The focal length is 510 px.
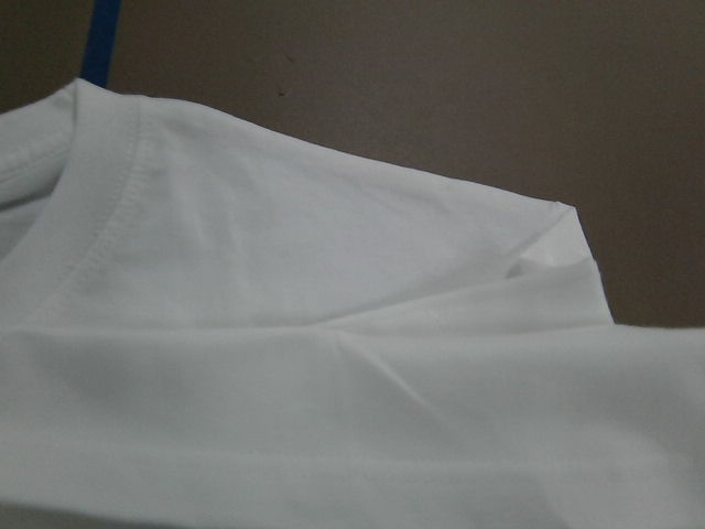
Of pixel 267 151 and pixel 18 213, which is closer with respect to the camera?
pixel 18 213

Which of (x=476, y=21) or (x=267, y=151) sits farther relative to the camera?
(x=476, y=21)

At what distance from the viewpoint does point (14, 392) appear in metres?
0.15

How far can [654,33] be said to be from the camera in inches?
12.32

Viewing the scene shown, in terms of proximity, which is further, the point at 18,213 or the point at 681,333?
the point at 681,333

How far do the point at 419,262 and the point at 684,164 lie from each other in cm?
17.0

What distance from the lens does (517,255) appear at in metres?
0.21

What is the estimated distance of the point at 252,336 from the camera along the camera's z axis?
0.562ft

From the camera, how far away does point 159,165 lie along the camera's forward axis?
19.2 centimetres

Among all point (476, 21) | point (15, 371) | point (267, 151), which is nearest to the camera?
point (15, 371)

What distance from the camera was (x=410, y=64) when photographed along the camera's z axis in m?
0.25

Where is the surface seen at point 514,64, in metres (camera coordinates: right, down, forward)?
(0.085, -0.105, 0.268)

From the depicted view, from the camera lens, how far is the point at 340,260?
0.627 ft

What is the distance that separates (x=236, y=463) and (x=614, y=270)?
0.17 metres

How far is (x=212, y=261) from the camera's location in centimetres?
17.9

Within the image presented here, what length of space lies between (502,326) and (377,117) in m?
0.11

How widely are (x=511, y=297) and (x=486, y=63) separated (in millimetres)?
133

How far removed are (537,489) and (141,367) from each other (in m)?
0.14

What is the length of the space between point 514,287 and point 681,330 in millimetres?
76

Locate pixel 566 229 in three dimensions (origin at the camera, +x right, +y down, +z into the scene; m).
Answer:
(0.093, -0.014, 0.222)

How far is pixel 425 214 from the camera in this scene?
0.21 m

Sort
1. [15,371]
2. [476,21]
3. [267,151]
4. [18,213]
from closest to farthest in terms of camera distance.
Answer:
[15,371] < [18,213] < [267,151] < [476,21]

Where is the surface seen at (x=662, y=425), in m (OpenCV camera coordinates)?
(0.116, 0.061, 0.190)
